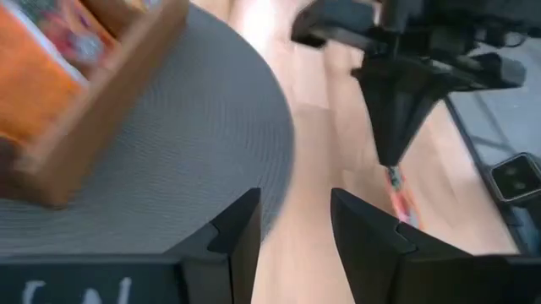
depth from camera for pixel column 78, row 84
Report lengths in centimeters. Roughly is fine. Depth: 19 centimeters.
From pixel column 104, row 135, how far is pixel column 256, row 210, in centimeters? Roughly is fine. Around 17 centimeters.
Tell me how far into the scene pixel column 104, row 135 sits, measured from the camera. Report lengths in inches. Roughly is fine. About 8 inches.
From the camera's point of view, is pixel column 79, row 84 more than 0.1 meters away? Yes.
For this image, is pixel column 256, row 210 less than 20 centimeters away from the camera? Yes.
